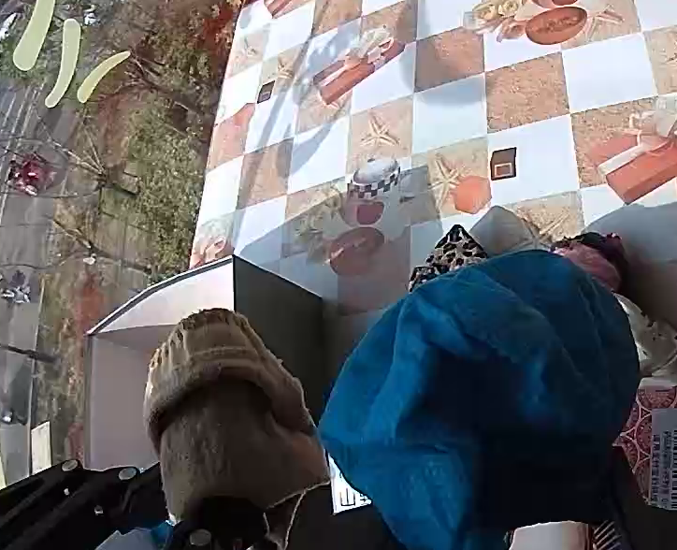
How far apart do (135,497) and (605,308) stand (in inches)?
6.38

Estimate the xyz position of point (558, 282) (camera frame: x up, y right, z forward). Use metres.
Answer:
(-0.001, 0.042, 0.105)

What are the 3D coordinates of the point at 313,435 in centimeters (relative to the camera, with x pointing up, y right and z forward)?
(-5.4, -1.0, 19.3)

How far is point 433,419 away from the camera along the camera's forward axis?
9.0 centimetres

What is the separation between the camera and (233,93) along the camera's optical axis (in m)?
0.649

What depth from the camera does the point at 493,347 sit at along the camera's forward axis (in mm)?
90

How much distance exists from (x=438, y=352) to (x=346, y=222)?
1.279ft

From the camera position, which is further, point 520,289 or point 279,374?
point 279,374

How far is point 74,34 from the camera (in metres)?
0.649

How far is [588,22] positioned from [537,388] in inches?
16.29

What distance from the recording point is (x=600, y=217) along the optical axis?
1.136 ft

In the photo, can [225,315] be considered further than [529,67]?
No

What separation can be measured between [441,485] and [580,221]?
310 mm

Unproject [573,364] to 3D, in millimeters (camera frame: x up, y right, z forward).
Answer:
(-16, 42, 96)

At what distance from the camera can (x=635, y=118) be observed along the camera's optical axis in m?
0.352

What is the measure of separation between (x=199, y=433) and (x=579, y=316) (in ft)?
0.391

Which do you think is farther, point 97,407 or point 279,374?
point 97,407

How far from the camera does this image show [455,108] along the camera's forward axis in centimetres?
44.8

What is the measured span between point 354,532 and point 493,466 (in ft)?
0.090

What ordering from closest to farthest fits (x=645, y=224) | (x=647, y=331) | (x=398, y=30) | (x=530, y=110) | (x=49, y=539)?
(x=49, y=539), (x=647, y=331), (x=645, y=224), (x=530, y=110), (x=398, y=30)

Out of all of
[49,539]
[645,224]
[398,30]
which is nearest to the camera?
[49,539]

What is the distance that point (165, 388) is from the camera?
17.3 cm

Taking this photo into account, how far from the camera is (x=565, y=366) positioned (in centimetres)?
9.3
